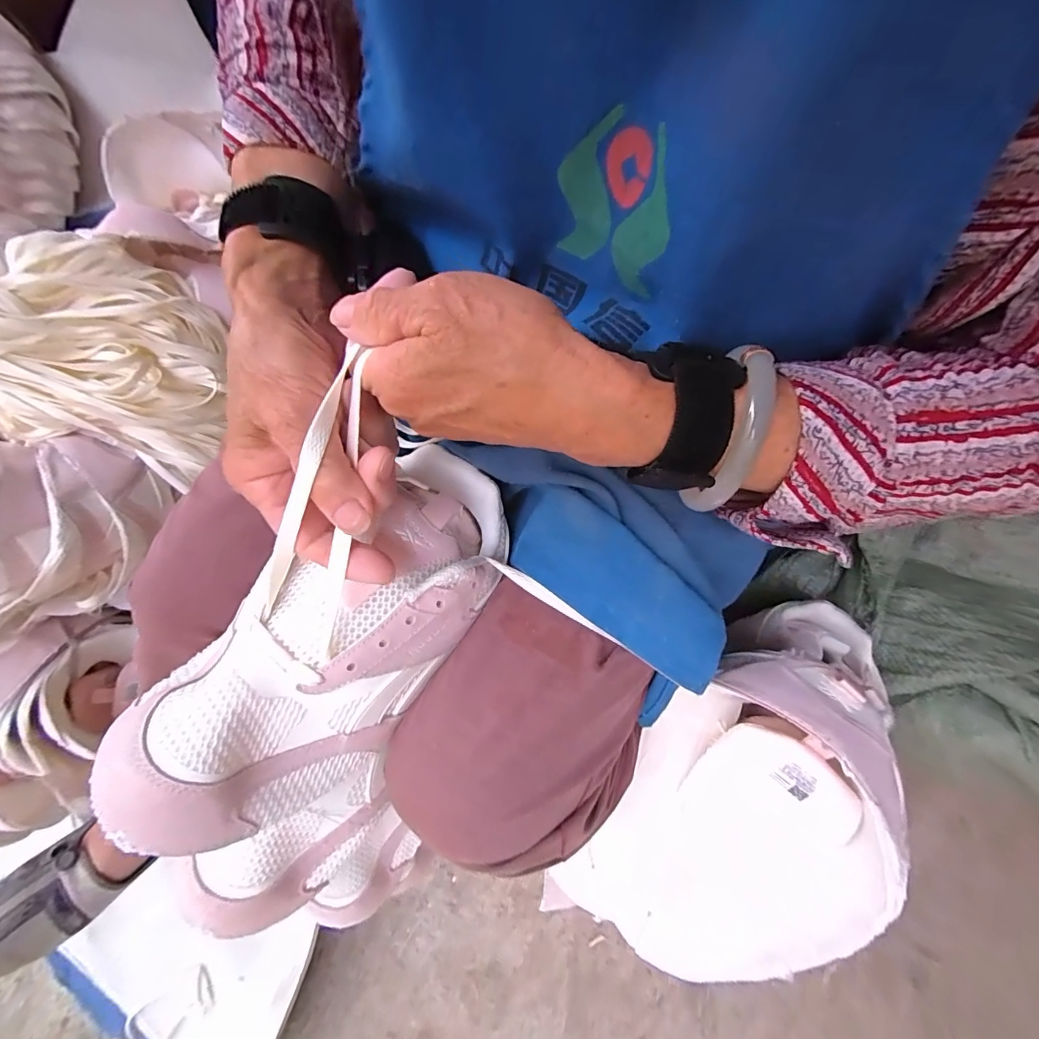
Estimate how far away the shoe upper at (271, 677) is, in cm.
24.9
